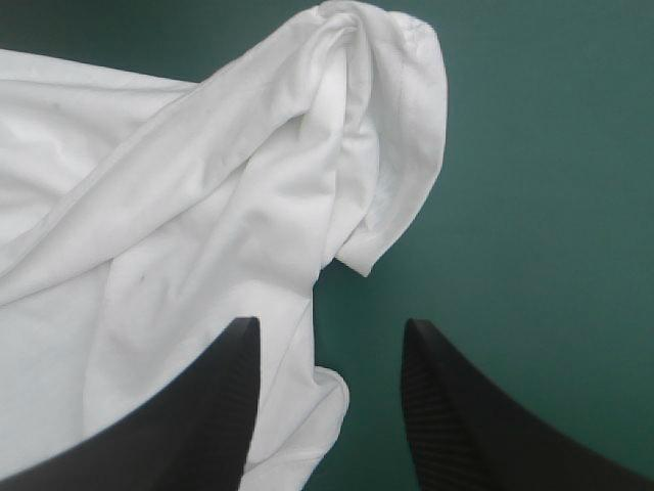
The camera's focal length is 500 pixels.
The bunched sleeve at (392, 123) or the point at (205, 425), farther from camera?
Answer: bunched sleeve at (392, 123)
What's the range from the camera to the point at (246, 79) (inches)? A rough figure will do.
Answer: 11
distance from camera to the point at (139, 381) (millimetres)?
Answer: 293
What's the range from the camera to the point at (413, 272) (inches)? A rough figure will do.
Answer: 12
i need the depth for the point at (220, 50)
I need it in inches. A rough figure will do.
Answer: 12
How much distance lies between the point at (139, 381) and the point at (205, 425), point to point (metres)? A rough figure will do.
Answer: 0.24
